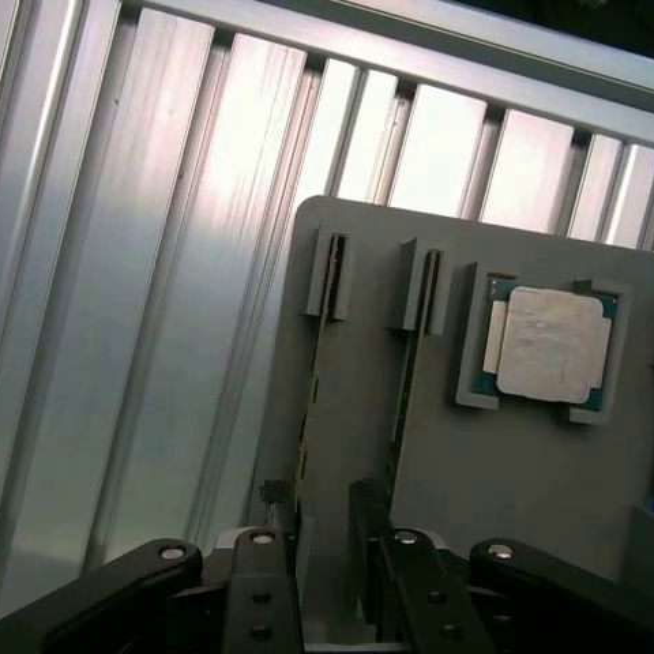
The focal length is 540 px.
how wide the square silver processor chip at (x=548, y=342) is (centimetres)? around 4.3cm
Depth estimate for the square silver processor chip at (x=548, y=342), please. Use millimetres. around 210mm
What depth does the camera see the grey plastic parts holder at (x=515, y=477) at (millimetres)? around 224mm
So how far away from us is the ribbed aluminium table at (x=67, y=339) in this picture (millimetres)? around 224mm
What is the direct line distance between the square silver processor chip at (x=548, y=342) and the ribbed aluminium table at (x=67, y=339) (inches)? around 7.7in
